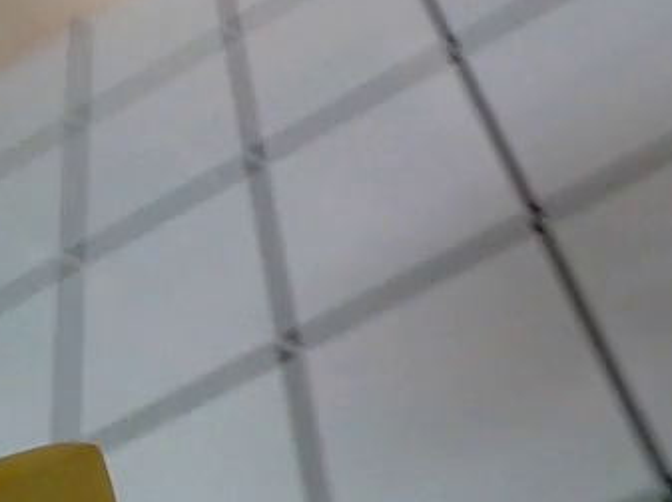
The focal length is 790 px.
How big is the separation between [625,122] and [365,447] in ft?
0.47

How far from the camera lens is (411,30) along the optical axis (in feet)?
1.14

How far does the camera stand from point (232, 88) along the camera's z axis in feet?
1.28

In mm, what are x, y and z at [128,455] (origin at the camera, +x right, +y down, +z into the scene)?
(-74, 74, 305)

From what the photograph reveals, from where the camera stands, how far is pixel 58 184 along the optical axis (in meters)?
0.42

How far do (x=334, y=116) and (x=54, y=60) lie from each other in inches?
9.20

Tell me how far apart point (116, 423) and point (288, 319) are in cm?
7.7

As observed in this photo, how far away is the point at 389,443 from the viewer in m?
0.25

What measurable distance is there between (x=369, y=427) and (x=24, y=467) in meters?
0.18

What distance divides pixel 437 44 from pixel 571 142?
8.9 centimetres

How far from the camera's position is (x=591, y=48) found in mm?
291

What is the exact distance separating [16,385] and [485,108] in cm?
22.8

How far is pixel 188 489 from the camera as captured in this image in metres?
0.28

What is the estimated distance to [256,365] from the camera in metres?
0.30

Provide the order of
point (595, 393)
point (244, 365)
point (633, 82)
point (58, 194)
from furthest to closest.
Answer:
point (58, 194)
point (244, 365)
point (633, 82)
point (595, 393)

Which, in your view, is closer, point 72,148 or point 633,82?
point 633,82

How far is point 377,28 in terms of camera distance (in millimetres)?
360

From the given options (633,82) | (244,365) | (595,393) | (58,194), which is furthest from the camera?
(58,194)

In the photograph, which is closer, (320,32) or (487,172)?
(487,172)

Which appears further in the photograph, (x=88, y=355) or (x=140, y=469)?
(x=88, y=355)

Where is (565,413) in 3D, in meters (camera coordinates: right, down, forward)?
(0.067, 0.048, 0.227)

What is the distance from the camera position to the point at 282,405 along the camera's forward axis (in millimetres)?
281

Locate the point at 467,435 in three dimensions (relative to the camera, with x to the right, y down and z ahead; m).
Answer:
(0.040, 0.056, 0.240)
